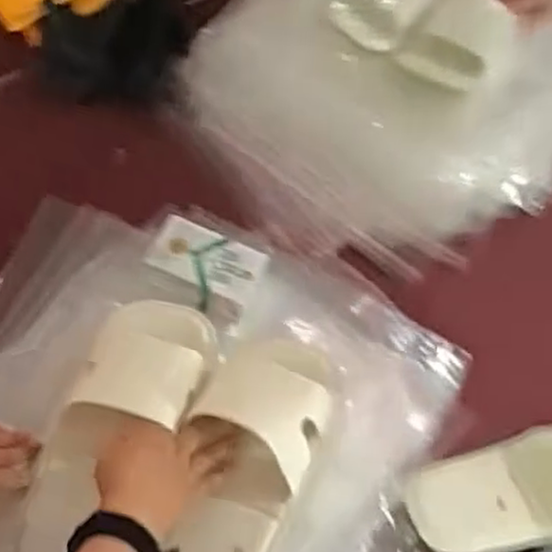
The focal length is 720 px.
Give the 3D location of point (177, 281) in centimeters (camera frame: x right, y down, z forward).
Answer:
(-9.7, 0.6, 69.9)

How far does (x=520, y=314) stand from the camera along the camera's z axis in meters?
0.940

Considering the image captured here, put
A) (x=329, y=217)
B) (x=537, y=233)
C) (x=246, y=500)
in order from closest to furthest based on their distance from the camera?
1. (x=246, y=500)
2. (x=329, y=217)
3. (x=537, y=233)

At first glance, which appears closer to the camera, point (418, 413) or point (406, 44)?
point (418, 413)

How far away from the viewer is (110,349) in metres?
0.645

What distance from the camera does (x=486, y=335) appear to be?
0.963 m

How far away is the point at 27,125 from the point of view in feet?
2.637

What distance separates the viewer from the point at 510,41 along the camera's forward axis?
932mm

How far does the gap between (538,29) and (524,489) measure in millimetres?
573

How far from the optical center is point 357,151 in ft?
2.687

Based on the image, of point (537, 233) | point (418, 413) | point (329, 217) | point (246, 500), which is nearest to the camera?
point (246, 500)

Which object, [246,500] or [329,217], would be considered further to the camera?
[329,217]

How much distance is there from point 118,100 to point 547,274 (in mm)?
548

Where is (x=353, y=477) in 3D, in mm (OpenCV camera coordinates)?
(67, 177, 634)

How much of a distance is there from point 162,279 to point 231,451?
7.51 inches

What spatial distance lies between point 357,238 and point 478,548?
330 millimetres

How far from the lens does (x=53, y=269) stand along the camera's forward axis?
703 millimetres

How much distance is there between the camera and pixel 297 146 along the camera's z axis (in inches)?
32.10

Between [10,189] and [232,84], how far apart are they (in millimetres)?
287

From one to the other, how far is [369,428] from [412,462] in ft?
0.168

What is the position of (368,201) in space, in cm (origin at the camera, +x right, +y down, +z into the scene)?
(9.8, -8.0, 80.3)

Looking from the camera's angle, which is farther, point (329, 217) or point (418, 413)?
point (329, 217)

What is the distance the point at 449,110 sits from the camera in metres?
0.836
